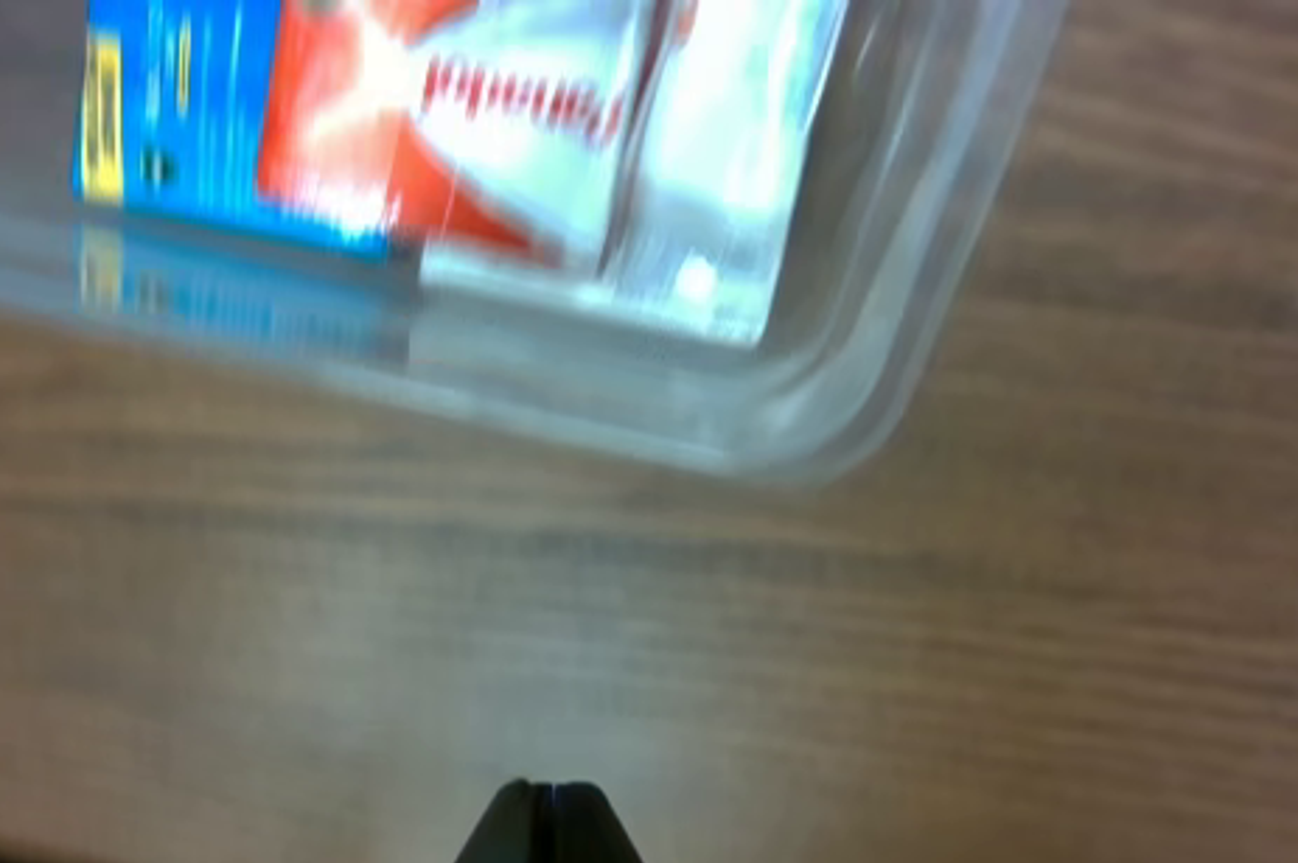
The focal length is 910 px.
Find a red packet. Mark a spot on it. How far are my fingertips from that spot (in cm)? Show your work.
Where the fingertips would meet: at (533, 834), depth ≈ 9.5 cm
Red packet: at (452, 102), depth ≈ 16.3 cm
Forward = object depth − fingertip depth = 16.3 − 9.5 = 6.8 cm
Right of the fingertips ≈ -1.5 cm
Down from the fingertips ≈ -10.6 cm
Straight-line distance = √(forward² + right² + down²) = √(6.8² + (-1.5)² + (-10.6)²) = 12.7 cm
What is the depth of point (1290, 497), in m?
0.250
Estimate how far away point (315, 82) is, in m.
0.164
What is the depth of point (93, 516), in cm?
29.4
